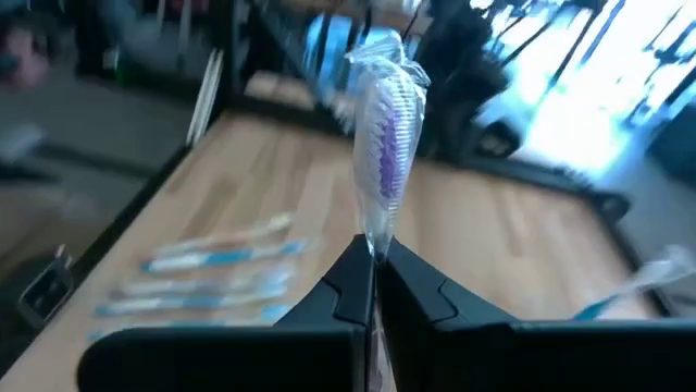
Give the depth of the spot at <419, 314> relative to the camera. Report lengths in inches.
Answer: 2.6 inches
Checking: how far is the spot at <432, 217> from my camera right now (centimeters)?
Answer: 55.4 centimeters
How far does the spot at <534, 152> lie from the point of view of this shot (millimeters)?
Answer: 753 millimeters
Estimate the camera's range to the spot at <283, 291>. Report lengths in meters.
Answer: 0.400 meters
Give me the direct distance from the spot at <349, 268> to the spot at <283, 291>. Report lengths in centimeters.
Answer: 34.2 centimeters
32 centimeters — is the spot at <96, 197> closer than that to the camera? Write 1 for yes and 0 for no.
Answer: 0
